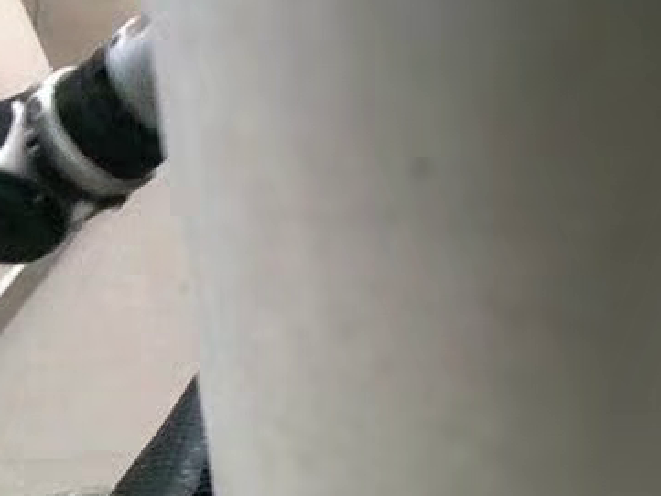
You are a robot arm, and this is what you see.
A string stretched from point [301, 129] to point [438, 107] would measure 1 centimeter.
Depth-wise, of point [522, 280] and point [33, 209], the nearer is point [522, 280].
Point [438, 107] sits 5 centimeters from the camera.
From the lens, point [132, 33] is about 32 centimeters away.
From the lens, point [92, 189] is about 35 centimeters away.
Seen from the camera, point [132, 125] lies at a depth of 33 centimeters.
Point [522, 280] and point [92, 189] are 32 centimeters apart.
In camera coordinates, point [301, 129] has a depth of 5 centimeters.
